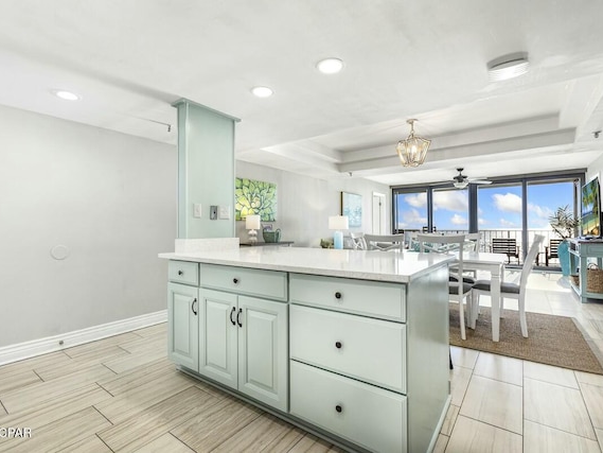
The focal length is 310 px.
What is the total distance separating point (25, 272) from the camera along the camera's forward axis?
2721 mm

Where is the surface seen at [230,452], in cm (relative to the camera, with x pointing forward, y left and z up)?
(153, 36, -113)

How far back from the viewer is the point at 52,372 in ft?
7.94

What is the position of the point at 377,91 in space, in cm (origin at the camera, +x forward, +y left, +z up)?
(249, -61, 108)

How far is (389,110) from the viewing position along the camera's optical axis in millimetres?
2879

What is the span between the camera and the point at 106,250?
326cm

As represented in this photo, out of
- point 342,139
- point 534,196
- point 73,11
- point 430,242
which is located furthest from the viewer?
point 534,196

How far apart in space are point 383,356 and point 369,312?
196 mm

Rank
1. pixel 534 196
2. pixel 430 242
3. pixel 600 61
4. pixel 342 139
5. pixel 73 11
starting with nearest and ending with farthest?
pixel 73 11, pixel 600 61, pixel 430 242, pixel 342 139, pixel 534 196

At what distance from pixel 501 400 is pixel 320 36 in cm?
251

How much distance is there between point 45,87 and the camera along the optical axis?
90.4 inches

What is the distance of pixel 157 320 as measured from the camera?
370cm

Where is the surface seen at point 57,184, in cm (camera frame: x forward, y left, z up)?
(290, 235, 41)

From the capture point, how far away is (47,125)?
2847mm

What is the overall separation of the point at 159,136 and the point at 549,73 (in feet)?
11.9

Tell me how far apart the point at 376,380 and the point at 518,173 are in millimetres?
8360

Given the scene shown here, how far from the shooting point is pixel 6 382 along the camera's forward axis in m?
2.26

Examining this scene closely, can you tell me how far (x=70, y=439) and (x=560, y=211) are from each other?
9201 mm

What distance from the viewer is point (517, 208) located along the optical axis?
8313 mm

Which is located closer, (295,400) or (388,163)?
(295,400)

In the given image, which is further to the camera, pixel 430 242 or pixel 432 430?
pixel 430 242

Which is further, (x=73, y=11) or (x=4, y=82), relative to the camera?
(x=4, y=82)

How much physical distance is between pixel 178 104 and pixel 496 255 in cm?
375
